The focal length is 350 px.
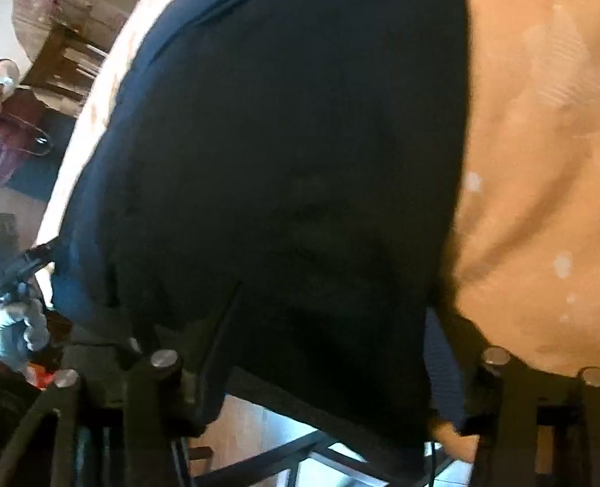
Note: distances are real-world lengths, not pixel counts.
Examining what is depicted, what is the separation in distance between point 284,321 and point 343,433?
0.176 feet

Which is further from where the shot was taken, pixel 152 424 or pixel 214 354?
pixel 214 354

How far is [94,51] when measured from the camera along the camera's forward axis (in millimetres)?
1607

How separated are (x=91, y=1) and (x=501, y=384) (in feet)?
7.277

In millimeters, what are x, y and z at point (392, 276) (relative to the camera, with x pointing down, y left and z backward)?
(12, -32, -117)

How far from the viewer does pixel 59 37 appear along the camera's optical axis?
1.460 metres

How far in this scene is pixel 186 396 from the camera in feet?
0.249

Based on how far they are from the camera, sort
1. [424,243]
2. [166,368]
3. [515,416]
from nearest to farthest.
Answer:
[515,416]
[166,368]
[424,243]

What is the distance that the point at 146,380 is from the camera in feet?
0.248

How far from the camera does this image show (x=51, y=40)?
1.452 m

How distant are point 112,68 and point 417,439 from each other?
0.926m

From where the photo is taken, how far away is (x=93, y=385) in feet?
0.249

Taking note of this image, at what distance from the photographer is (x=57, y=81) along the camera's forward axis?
153.6cm

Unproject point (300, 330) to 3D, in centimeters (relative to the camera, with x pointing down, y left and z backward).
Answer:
(3.6, 0.0, -13.9)

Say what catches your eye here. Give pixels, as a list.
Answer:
- maroon jacket [17, 113]

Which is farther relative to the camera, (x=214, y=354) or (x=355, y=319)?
(x=355, y=319)

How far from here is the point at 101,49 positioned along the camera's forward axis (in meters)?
1.610
